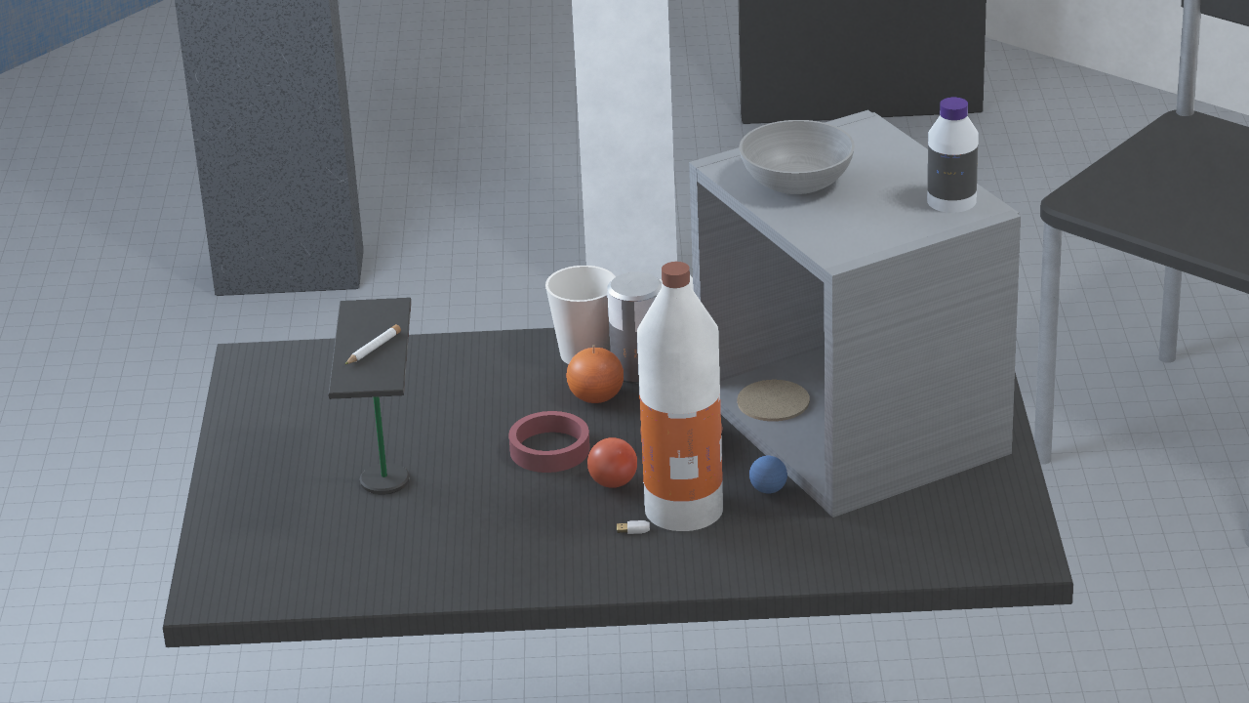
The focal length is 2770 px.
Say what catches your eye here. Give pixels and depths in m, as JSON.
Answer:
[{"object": "bottle", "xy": [680, 407], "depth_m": 2.985}, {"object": "bowl", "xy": [796, 155], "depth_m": 3.132}]

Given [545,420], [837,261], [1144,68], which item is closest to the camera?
[837,261]

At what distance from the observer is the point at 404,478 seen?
124.70 inches

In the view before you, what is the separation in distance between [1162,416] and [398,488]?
1.75m

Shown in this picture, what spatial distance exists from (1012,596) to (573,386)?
61.1cm

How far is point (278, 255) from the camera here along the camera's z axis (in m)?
4.91

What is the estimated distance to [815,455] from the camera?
3158mm

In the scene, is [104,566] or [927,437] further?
[104,566]

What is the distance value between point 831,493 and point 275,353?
771 mm

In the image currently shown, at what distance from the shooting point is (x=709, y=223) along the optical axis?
3185mm

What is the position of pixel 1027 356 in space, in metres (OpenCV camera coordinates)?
(0.680, 0.009, 4.663)

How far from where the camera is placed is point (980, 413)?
3120 millimetres

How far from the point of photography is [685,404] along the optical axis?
9.789 feet

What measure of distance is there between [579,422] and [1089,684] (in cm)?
106.2

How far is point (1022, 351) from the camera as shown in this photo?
184.14 inches

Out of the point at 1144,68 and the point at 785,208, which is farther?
the point at 1144,68

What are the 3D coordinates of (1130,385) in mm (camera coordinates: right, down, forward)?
(837, 56, 4575)

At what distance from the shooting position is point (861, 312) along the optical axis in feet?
9.72
